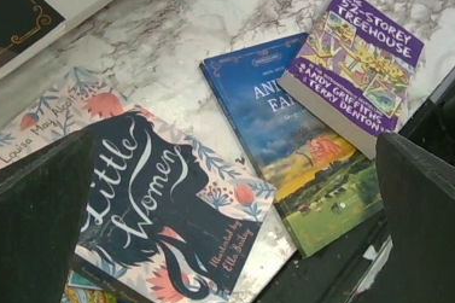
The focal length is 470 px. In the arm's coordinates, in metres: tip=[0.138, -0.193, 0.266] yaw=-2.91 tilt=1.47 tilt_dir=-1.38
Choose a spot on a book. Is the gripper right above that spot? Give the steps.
Book: at (326, 182)
Going straight down, the gripper lands at: (121, 270)
Offset right in the image ≈ 0.190 m
Offset up in the image ≈ 0.107 m
Image right, in the arm's axes = (cos(yaw), sin(yaw)) = (cos(-2.91), sin(-2.91)) = (-0.973, -0.230)
Image up, in the arm's axes = (-sin(yaw), cos(yaw)) = (0.230, -0.973)
Move = offset right × image right + offset up × image up = 0.190 × (-0.973, -0.230) + 0.107 × (0.230, -0.973) = (-0.160, -0.148) m
New position = tip + move = (0.138, -0.193) + (-0.160, -0.148) = (-0.022, -0.341) m
Distance to move = √((-0.160)² + (-0.148)²) = 0.218 m
Lined up (within 0.02 m)? 0.218 ≥ 0.02, so no
